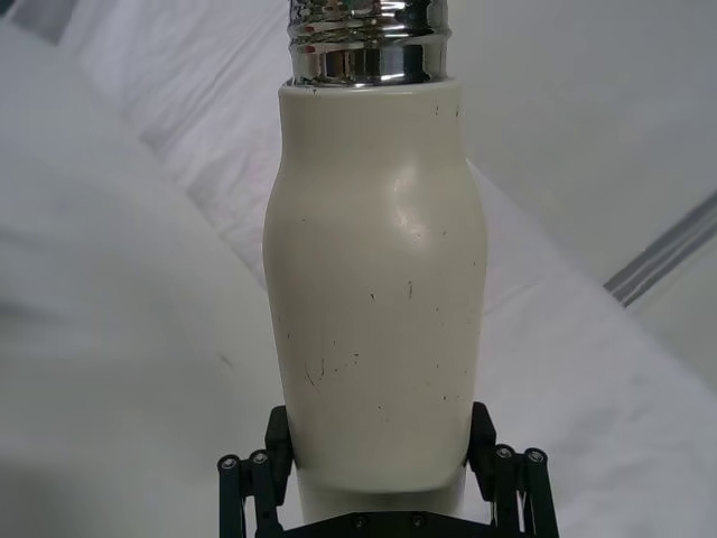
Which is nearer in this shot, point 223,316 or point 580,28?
point 223,316

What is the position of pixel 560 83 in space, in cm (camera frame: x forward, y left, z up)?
(63.4, -28.7, 27.9)

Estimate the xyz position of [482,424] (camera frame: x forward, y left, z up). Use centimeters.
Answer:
(15.4, -4.2, -5.2)

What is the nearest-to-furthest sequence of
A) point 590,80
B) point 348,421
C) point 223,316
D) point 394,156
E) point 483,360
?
point 394,156, point 348,421, point 223,316, point 483,360, point 590,80

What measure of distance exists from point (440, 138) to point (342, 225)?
0.032 m

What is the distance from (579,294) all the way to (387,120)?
48.3 cm

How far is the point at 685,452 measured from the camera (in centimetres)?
47.9

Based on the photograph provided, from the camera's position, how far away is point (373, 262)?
0.106 m

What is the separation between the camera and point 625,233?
617 mm

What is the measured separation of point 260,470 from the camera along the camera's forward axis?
0.469 ft

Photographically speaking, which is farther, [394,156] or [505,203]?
[505,203]

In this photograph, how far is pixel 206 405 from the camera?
36.3 centimetres

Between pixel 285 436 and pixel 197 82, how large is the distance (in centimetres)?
66.9

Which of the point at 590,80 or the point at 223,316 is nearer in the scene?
the point at 223,316

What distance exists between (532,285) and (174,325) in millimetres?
398

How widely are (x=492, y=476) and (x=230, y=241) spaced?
1.892 ft

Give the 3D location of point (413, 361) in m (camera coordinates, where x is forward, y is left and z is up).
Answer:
(0.120, -0.014, -0.023)

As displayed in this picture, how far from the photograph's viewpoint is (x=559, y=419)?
0.518m

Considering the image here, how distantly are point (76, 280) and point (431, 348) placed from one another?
13.90 inches

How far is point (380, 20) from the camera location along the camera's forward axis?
0.096m

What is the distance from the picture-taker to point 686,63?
1.940ft

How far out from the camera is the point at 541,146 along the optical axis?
2.113ft

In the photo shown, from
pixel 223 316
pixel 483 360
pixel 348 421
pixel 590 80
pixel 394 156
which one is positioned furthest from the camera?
pixel 590 80
